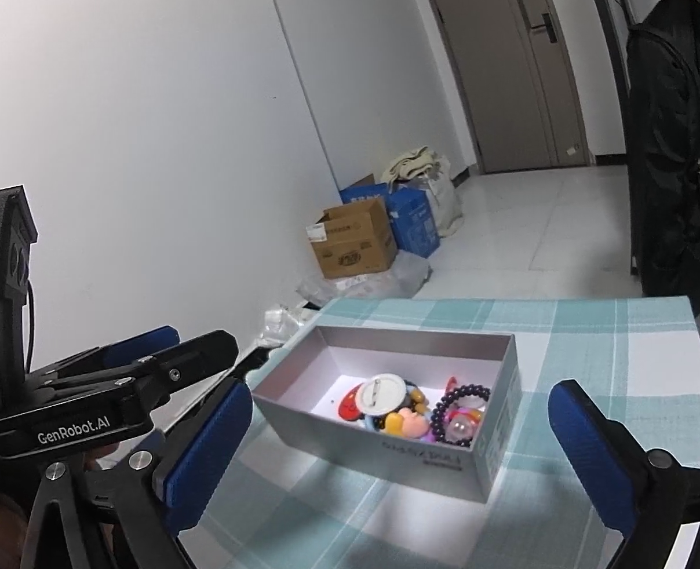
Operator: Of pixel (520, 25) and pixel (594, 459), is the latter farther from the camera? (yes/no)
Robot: no
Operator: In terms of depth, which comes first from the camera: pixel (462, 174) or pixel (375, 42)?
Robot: Between pixel (462, 174) and pixel (375, 42), the one closer to the camera is pixel (375, 42).
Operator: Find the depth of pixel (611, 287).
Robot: From the viewpoint of this photo, pixel (611, 287) is 34.7 inches away.
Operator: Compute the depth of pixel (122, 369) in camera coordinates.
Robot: Pixel (122, 369) appears at a camera distance of 4.7 inches.
